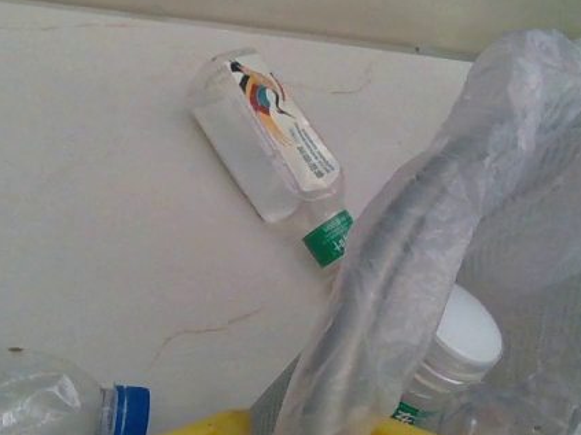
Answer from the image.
camera to point (x=415, y=360) distance pls
(A) 33.4 cm
(B) 8.6 cm
(C) 17.0 cm
Answer: B
camera to point (x=85, y=61) distance pls
(A) 78.3 cm
(B) 24.4 cm
(C) 43.7 cm
Answer: C
camera to point (x=283, y=253) distance pls
(A) 8.8 cm
(B) 19.2 cm
(C) 4.0 cm
(D) 41.9 cm
Answer: D
camera to point (x=333, y=51) distance pls
(A) 31.8 cm
(B) 174.4 cm
(C) 98.9 cm
(D) 56.0 cm
Answer: D
